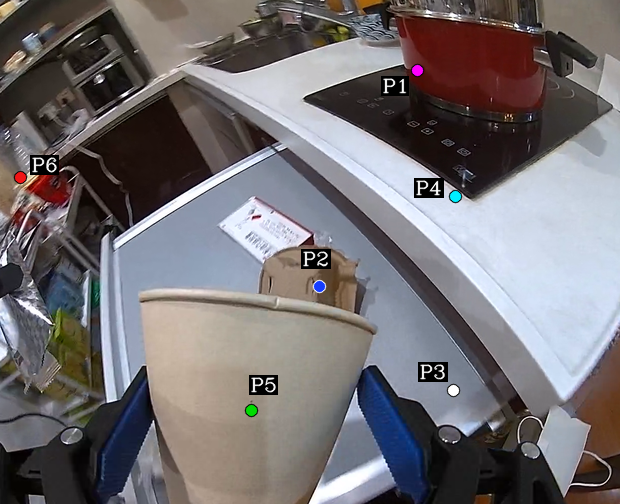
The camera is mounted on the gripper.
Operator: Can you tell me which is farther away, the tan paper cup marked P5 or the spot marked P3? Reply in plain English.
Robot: The spot marked P3 is more distant.
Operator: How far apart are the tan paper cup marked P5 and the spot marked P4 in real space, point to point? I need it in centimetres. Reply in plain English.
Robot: About 22.5 cm apart.
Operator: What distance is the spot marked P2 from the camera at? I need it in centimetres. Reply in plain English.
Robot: Somewhere near 28.9 cm.
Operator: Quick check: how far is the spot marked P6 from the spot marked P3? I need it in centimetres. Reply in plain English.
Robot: The distance is about 166.0 cm.
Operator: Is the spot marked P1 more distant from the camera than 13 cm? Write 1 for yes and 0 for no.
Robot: 1
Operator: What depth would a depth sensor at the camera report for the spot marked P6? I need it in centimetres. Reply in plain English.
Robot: That's 93.9 cm.
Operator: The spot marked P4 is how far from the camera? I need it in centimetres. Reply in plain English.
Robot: Roughly 23.4 cm from the viewpoint.
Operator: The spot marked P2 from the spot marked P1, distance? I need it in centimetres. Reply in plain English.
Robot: Close to 28.4 cm.
